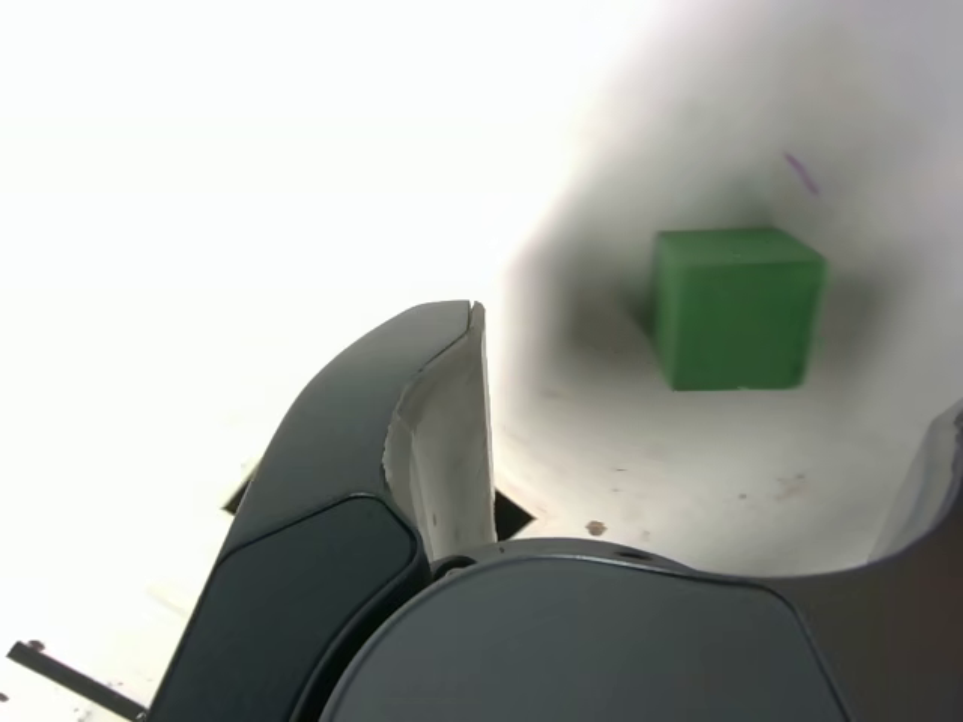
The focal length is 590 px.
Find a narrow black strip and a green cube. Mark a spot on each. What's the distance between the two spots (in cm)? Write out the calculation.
Narrow black strip: pixel (24, 655), depth ~ 33.3 cm
Green cube: pixel (733, 301), depth ~ 16.8 cm
Gap across the image ~ 38.0 cm
Depth gap = 33.3 - 16.8 = 16.5 cm
Straight-line distance = sqrt(gap across the image**2 + depth gap**2) = sqrt(38.0**2 + 16.5**2) = 41.4 cm
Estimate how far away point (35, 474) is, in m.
0.27
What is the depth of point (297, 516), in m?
0.07
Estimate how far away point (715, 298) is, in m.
0.17
